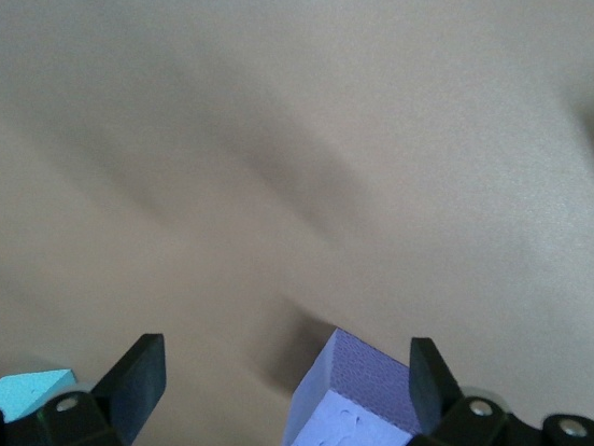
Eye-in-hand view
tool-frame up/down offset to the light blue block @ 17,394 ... down: 8.1 centimeters
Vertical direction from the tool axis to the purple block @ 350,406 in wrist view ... down
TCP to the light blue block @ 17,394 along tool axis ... 11.2 centimeters
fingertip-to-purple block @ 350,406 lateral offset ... right: 2.9 centimeters
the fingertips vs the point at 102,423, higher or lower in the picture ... higher
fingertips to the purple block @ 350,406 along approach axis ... 4.3 centimeters
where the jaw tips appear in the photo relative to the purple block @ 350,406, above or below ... above
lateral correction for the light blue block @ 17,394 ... left
